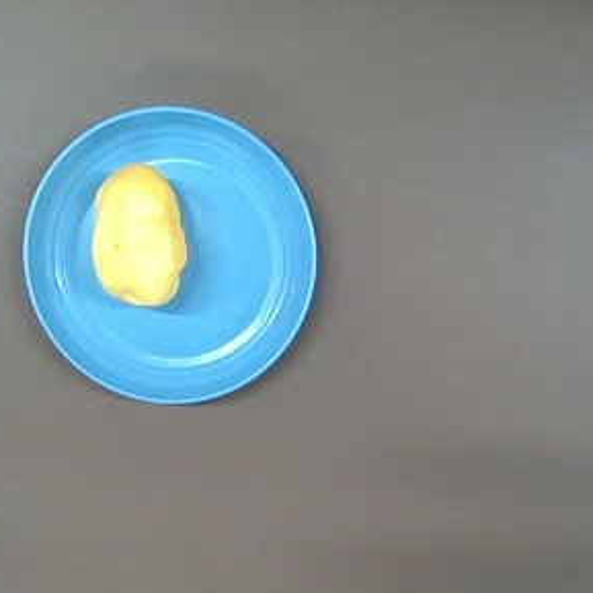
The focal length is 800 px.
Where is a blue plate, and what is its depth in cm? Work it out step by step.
Pixel: (195, 347)
Edges: (170, 107), (170, 403)
Span in the image = 403 − 107 = 296 px
Actual span ≈ 20.2 cm
Depth = focal length × actual span ÷ span in the image = 800 × 20.2 ÷ 296 = 54.6 cm
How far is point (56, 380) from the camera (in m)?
0.579
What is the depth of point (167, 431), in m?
0.587
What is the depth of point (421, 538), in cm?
60.7
